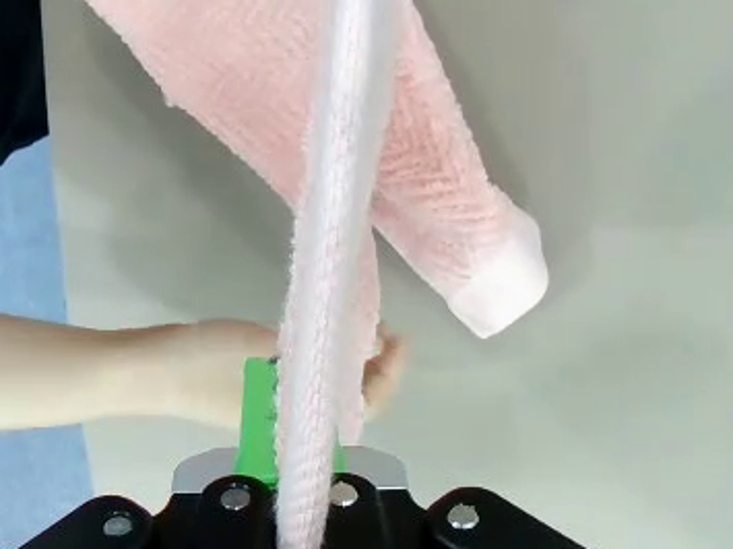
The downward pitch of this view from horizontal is 66°.
